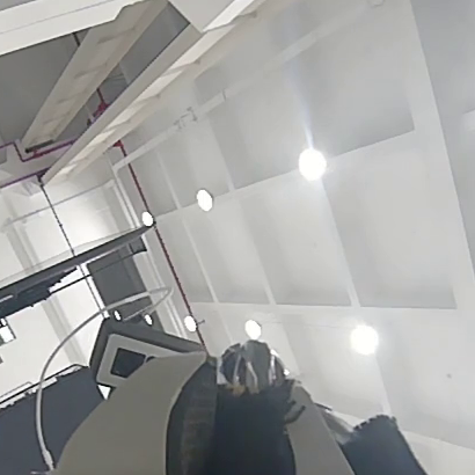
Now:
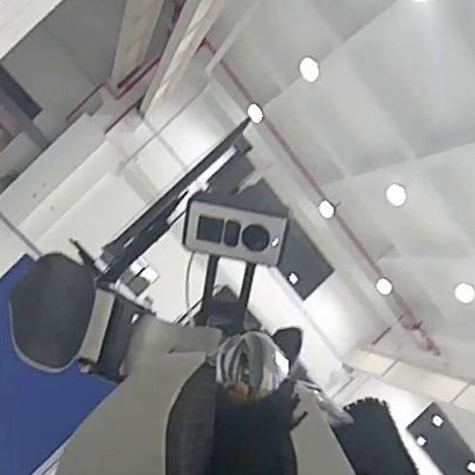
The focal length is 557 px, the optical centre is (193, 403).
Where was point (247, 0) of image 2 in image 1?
[166, 123]
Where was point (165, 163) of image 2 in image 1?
[51, 236]
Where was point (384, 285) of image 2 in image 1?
hidden
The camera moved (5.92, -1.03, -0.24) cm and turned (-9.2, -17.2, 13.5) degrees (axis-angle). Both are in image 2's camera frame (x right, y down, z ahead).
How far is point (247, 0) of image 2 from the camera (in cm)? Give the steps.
Same point in image 1: (166, 123)
Lens distortion: too large to triangulate
Estimated depth ~ 563.1 cm
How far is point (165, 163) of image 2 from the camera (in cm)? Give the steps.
Same point in image 1: (51, 236)
Lens distortion: small
Corrected for the turn = (51, 236) rotated by (9.2, 17.2, -13.5) degrees = (171, 162)
Shift in x = 171 - 165 = 6 px, too small to triangulate
Estimated depth ~ 701.9 cm
